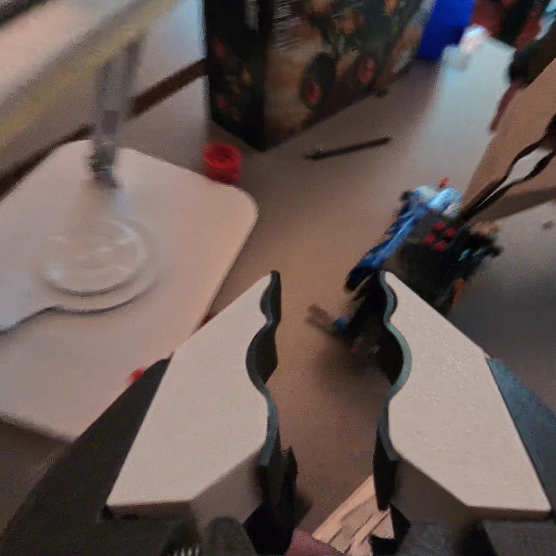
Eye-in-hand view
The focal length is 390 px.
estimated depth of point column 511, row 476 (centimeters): 6
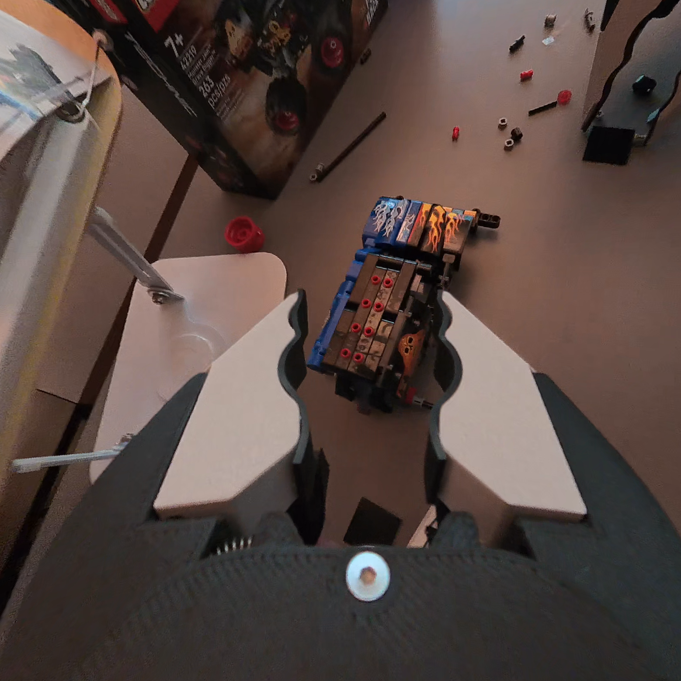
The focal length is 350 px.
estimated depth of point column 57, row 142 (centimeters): 17
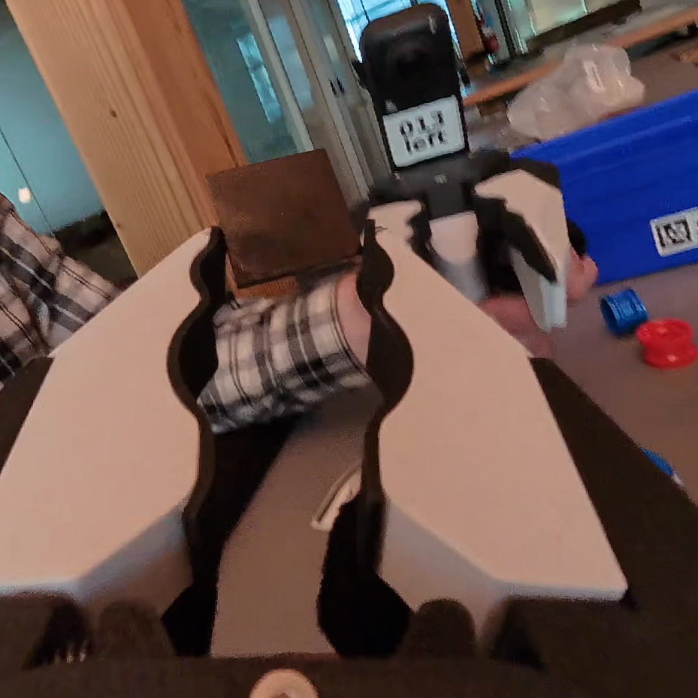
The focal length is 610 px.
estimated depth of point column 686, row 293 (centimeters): 48
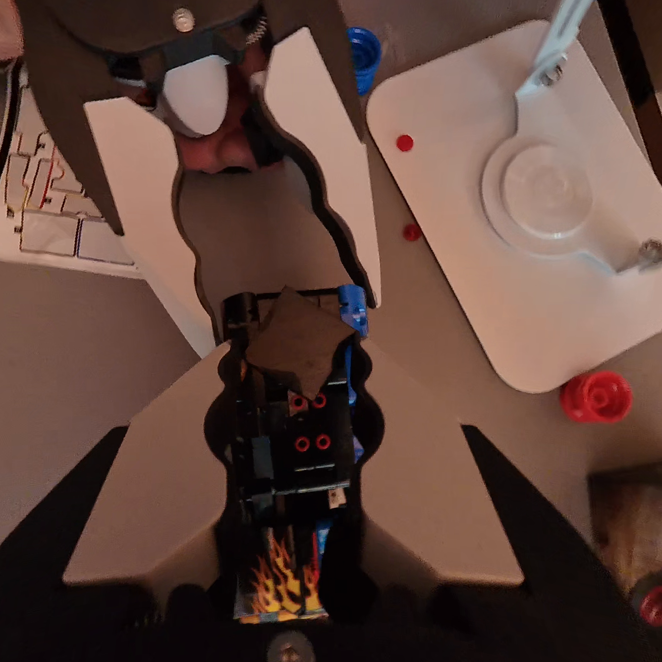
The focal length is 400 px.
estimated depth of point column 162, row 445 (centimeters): 8
